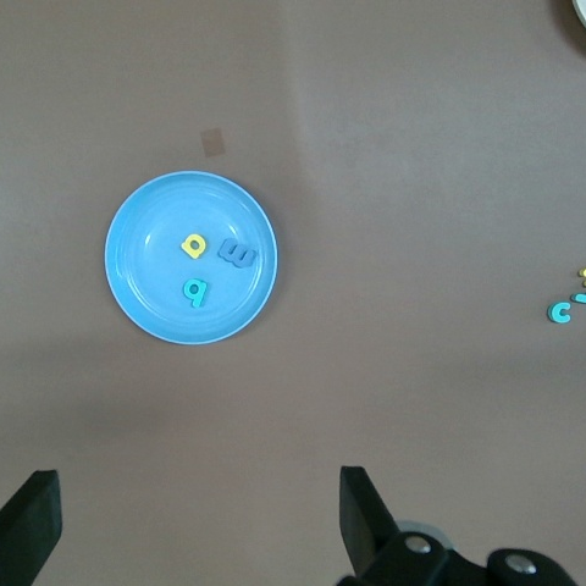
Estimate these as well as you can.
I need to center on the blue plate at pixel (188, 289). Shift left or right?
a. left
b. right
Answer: a. left
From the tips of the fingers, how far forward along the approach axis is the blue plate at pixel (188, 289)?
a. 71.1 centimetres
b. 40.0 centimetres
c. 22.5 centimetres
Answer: b. 40.0 centimetres
